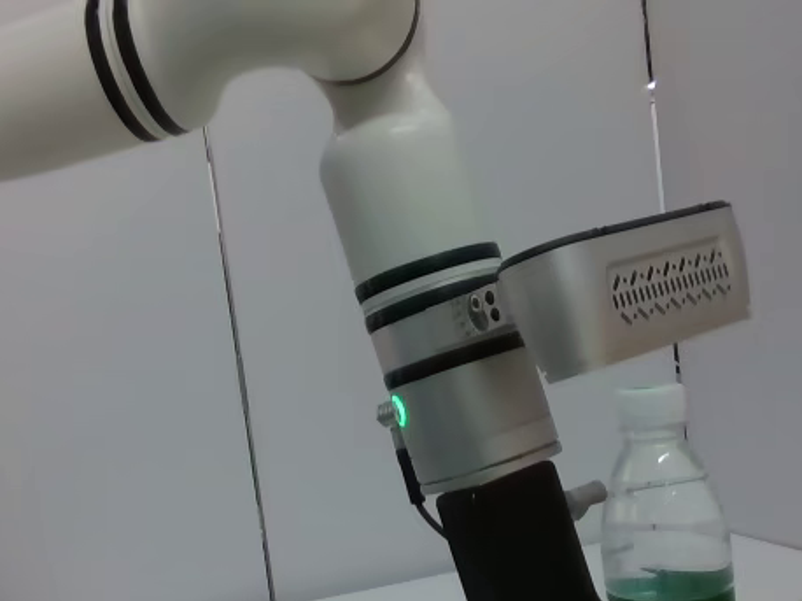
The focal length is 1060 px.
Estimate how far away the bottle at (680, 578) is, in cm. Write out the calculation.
Real size ≈ 5.8 cm
Edge pixels: (605, 586), (731, 573)
Size in pixels = √((731 − 605)² + (586 − 573)²) = 127 px
Depth = focal length × real size / size in pixels = 1060 × 5.8 / 127 = 48.4 cm
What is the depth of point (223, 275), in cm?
86.5
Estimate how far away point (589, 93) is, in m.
0.947
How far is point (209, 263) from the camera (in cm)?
85.8
